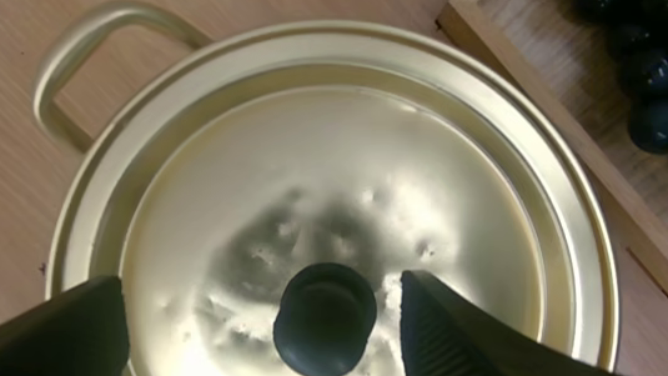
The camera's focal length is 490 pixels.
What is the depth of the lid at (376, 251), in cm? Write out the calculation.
Actual span ≈ 16.5 cm
Edge pixels: (53, 251), (609, 251)
Span in pixels = 609 − 53 = 556 px
Depth = focal length × actual span ÷ span in pixels = 490 × 16.5 ÷ 556 = 14.5 cm
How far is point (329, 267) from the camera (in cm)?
13.7
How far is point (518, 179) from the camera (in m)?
0.145
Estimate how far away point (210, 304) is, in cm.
14.7
